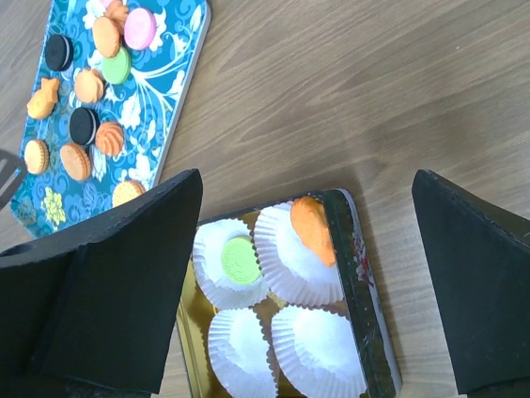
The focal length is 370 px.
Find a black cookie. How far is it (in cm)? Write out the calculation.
Position in the image: (59, 49)
Opposite edges: (57, 70), (60, 35)
Size in pixels = sqrt((60 - 57)**2 + (70 - 35)**2) = 35 px
Physical size ~ 4.3 cm
Depth = focal length * physical size / size in pixels = 370 * 4.3 / 35 = 45.5 cm
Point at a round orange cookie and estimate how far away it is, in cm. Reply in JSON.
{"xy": [307, 214], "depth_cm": 26.3}
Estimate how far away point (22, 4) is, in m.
0.53
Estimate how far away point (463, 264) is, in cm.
10.4
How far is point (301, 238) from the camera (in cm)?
27.9
